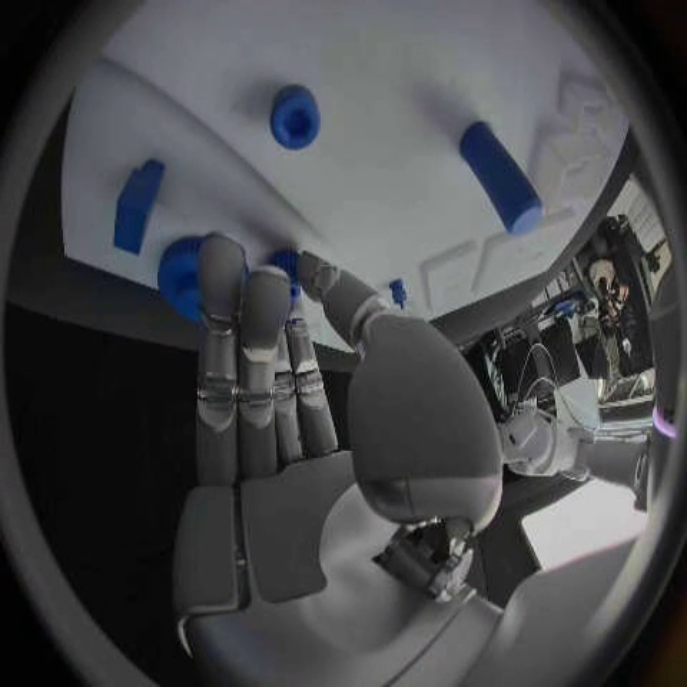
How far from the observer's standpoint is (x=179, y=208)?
0.212 feet

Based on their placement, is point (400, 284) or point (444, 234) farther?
point (400, 284)

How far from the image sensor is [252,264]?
0.113 meters

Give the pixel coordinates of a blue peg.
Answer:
(296, 116)

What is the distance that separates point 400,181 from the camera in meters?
0.074

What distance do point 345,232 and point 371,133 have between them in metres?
0.048

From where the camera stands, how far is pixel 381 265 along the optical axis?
0.474 feet

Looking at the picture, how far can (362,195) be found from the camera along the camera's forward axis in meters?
0.080

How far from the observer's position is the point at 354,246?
0.114 metres

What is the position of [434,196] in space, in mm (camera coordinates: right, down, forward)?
(51, -63, 85)

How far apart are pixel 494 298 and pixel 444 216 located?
0.895 feet

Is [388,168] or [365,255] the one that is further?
[365,255]

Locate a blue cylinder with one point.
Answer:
(503, 175)

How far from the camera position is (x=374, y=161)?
0.064 meters

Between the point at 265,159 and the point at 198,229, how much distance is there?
54 millimetres

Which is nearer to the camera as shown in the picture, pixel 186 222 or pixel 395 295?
pixel 186 222

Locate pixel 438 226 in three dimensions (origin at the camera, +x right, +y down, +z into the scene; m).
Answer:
(0.067, -0.062, 0.110)

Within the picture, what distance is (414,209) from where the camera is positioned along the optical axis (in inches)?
3.65

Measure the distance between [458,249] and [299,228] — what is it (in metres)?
0.128

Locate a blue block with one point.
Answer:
(138, 205)
